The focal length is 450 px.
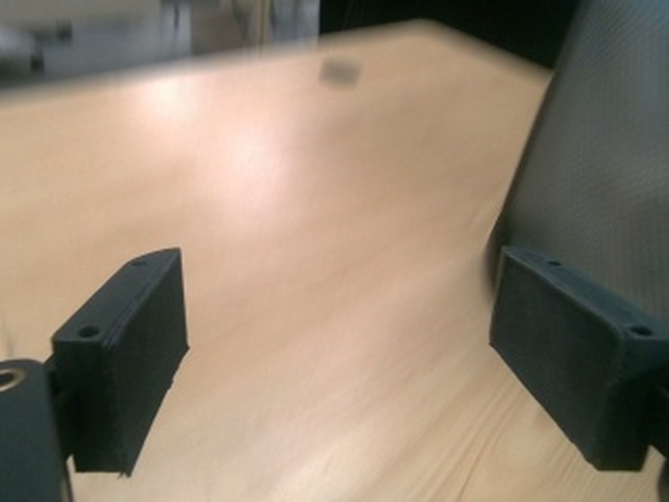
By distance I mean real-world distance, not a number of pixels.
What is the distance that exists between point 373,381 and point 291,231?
12.6cm

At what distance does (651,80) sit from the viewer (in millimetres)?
211

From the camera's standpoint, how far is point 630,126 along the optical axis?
224 millimetres

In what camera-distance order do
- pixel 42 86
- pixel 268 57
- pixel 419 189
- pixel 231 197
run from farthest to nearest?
pixel 42 86 → pixel 268 57 → pixel 419 189 → pixel 231 197

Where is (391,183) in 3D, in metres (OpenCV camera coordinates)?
(0.047, -0.058, 0.390)

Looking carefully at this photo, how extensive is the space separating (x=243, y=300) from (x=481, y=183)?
25.1 cm

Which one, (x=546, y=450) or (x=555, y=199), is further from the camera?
(x=555, y=199)

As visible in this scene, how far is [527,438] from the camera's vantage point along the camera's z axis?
24.1cm

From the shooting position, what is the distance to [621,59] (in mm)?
219

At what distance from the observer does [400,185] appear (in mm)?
390

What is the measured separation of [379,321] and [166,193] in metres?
0.184

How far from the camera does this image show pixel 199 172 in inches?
14.04

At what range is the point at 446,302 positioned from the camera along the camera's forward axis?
30.1cm

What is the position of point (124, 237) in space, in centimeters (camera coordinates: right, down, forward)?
(-14.1, -0.9, 29.0)

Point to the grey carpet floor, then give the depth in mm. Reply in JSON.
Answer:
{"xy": [642, 157], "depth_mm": 223}

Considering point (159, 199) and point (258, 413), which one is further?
point (159, 199)

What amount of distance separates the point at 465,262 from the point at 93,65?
1.974 meters

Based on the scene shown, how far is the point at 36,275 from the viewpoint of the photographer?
0.838 ft
